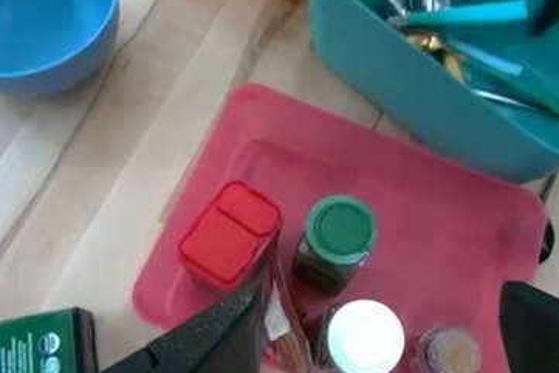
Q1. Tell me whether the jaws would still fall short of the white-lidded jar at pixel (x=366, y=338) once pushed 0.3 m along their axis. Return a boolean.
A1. False

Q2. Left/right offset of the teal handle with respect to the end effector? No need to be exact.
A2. 0.13 m to the right

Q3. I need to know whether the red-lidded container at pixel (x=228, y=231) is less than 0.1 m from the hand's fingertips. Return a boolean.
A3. False

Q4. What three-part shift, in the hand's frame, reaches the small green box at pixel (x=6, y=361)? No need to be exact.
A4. 0.22 m to the left / 0.14 m down / 0.17 m forward

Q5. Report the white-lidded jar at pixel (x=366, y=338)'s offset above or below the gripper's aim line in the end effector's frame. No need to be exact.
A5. 0.11 m down

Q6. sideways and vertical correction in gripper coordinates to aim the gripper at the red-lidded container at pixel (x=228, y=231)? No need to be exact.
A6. 0.08 m to the left / 0.06 m down

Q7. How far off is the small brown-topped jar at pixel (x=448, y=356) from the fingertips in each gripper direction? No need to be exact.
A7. 0.06 m to the right / 0.15 m down / 0.19 m forward

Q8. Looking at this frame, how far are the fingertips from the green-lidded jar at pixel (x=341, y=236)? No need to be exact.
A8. 0.19 m

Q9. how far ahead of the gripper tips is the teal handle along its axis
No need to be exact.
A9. 0.40 m

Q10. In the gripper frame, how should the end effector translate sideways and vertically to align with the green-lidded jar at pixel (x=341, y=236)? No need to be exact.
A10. 0.01 m to the left / 0.06 m down

